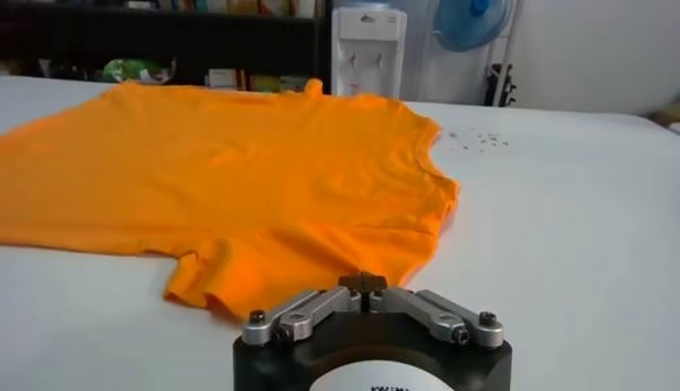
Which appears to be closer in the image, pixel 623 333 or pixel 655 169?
pixel 623 333

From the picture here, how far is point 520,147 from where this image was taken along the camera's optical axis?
470 mm

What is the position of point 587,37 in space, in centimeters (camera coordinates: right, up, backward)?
(113.4, 75.4, -162.7)

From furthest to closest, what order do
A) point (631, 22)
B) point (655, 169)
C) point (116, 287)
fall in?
point (631, 22)
point (655, 169)
point (116, 287)

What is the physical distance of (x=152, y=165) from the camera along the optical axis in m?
0.388

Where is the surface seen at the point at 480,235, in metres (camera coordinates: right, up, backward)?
(0.118, -0.031, -0.302)

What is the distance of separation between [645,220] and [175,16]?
1.871 meters

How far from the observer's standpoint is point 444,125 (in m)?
0.528

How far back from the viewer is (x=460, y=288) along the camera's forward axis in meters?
0.249

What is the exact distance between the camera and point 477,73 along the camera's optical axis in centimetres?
176.7

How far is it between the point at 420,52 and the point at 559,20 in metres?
0.633

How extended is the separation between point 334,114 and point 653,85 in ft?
6.427

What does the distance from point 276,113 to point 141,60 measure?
162.2 centimetres

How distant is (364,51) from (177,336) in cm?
140.7

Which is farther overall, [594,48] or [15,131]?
[594,48]

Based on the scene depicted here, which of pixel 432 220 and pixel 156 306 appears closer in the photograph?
pixel 156 306

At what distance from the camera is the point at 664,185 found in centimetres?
39.2

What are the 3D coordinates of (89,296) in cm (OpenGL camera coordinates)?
(-16.9, -6.5, -23.1)

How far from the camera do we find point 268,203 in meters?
0.333

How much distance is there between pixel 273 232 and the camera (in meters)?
0.290

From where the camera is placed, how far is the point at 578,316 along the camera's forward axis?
0.231 m

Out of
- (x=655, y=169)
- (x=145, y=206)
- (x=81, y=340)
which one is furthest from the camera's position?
(x=655, y=169)

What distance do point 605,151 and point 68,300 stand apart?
597mm
